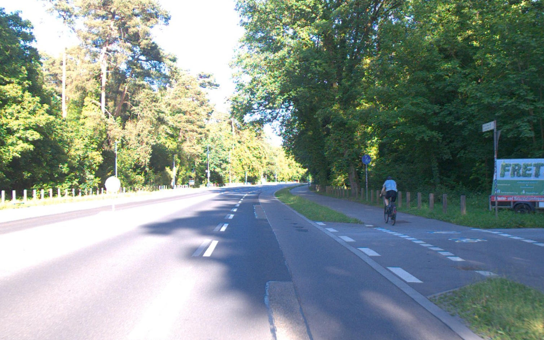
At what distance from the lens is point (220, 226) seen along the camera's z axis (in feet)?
64.3

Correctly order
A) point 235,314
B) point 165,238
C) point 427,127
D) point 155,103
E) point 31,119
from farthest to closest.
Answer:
point 155,103 → point 31,119 → point 427,127 → point 165,238 → point 235,314

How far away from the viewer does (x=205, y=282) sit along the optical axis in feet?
29.3

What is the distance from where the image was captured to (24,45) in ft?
146

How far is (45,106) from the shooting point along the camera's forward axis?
153 ft

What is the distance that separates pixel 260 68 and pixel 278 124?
16.3m

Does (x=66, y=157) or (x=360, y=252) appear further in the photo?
(x=66, y=157)

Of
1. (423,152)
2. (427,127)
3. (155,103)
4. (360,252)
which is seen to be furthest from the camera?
(155,103)

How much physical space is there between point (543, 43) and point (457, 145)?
760 cm

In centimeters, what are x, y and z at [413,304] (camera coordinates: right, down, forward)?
(178, 162, 732)

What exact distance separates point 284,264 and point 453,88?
20684mm

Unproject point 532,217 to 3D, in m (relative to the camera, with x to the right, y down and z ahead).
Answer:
(8.60, 1.49, 19.17)

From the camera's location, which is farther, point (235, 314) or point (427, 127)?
point (427, 127)

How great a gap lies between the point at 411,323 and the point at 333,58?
124 feet

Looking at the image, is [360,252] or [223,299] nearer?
[223,299]

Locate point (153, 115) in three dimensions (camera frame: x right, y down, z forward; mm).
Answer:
(-13810, -6064, 67849)

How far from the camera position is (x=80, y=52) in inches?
2133

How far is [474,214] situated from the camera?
2053cm

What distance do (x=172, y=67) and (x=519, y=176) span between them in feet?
169

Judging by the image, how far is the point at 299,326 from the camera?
20.3ft

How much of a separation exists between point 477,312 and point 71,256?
815 cm

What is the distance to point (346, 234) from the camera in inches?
661

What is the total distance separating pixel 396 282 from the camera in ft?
29.1
